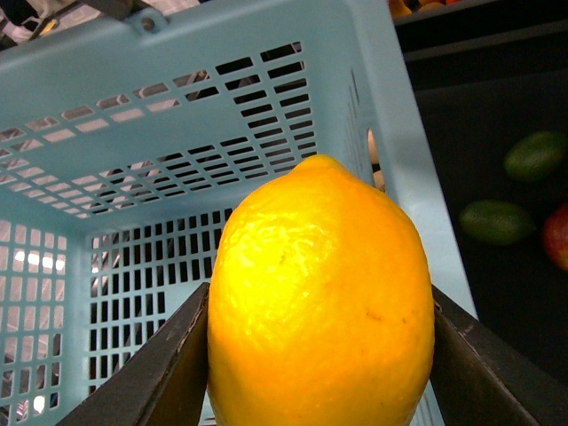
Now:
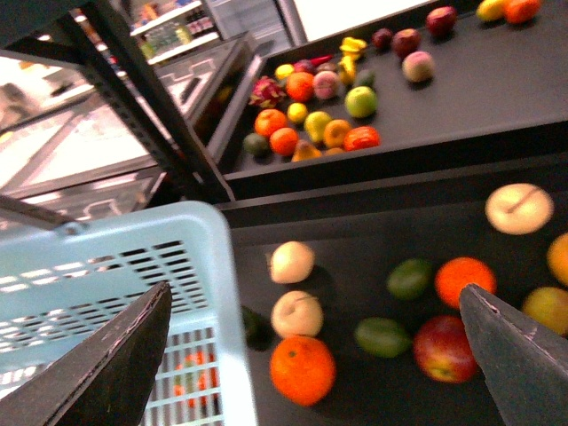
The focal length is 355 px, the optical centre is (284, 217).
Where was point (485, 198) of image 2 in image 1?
out of view
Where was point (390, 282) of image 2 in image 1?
[508, 160]
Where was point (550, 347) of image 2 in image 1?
on the gripper
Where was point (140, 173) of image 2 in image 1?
hidden
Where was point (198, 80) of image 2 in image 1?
out of view
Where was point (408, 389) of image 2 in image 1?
[524, 280]
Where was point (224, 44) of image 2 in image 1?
out of view
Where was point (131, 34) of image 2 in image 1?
out of view
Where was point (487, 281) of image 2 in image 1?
out of view
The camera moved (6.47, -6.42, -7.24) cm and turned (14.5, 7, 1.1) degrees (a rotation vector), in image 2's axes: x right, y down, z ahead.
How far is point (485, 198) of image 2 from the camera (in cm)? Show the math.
Match in image 1: out of view, so can't triangulate
Depth by eye ≈ 64.6 cm
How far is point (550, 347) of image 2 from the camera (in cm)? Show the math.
Match in image 1: it moves with the camera, so can't triangulate
Depth by eye ≈ 7.1 cm
